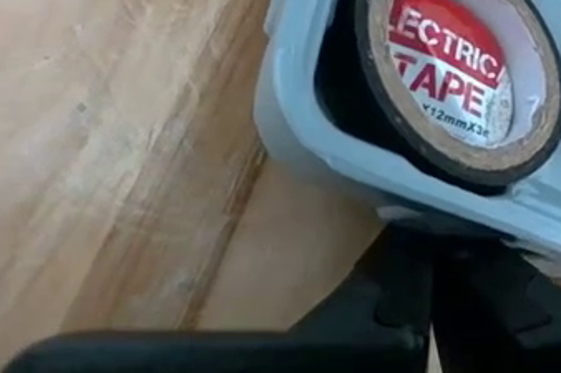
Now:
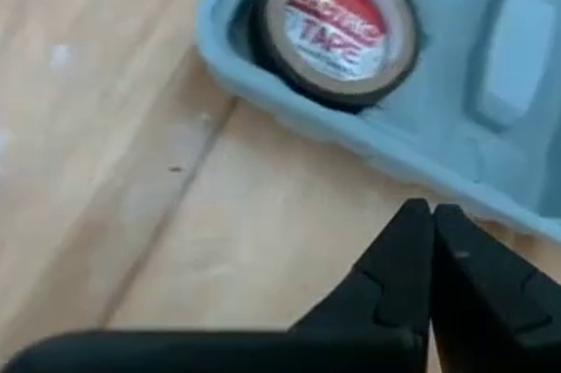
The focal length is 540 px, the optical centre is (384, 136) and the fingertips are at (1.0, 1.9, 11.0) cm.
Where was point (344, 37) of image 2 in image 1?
[462, 76]
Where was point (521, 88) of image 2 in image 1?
out of view
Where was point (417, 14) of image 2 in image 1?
[549, 33]
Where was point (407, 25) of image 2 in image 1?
[546, 52]
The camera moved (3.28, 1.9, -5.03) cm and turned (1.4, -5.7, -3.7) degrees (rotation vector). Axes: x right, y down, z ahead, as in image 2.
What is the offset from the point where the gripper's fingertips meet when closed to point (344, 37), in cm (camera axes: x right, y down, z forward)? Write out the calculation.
In image 1: (462, 76)
Lens distortion: small
Corrected for the turn = (462, 76) rotated by (-1.4, 5.7, 3.7) degrees = (521, 95)
Disparity in x = 521 - 344 = 177 px
Pixels from centre = 521 - 384 = 137 px
Depth = (focal length · move right - pixels from centre · move ahead) / disparity = (540 · 3.28 - 137 · (-5.03)) / 177 = (1771.2 - (-689.11)) / 177 = 2460.31 / 177 = 13.9 cm
Right of the camera = (x - centre x) · depth / focal length = (344 - 384) · 13.9 / 540 = -1.0 cm
Down from the camera = (y - centre y) · depth / focal length = (37 - 136) · 13.9 / 540 = -2.5 cm
Offset = (right, down, depth) - fingertips = (-1.0, -2.5, 13.9) - (1.0, 1.9, 11.0) = (-2.0, -4.4, 2.9) cm
Is that point where the fingertips would close? no
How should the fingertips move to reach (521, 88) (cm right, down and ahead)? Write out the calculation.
In image 1: out of view, so can't triangulate
Estimated depth ≈ 16.8 cm
Right of the camera = (x - centre x) · depth / focal length = (521 - 384) · 16.8 / 540 = 4.3 cm
Down from the camera = (y - centre y) · depth / focal length = (88 - 136) · 16.8 / 540 = -1.5 cm
Offset = (right, down, depth) - fingertips = (4.3, -1.5, 16.8) - (1.0, 1.9, 11.0) = (3.3, -3.4, 5.8) cm
Is that point where the fingertips would close? no
